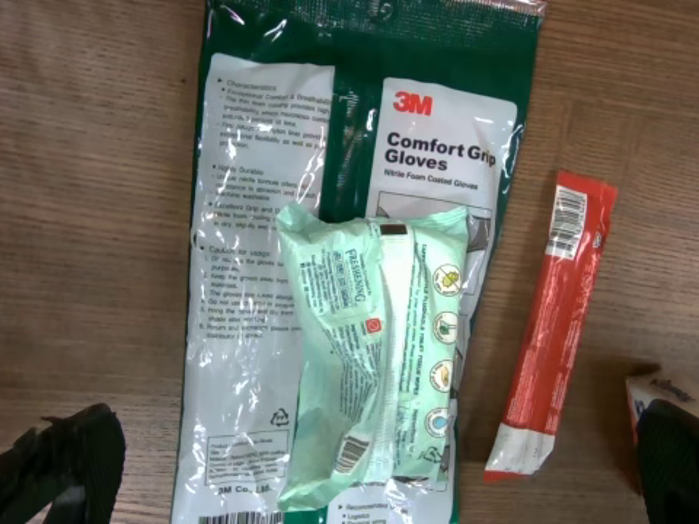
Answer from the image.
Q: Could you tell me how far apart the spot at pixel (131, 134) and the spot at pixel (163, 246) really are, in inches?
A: 1.9
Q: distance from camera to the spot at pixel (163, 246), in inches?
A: 8.5
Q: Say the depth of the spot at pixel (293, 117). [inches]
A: 7.7
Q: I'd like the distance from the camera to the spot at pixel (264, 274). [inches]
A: 7.9
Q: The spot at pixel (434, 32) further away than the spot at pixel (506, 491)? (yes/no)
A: No
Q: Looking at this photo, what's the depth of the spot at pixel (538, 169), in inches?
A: 8.5
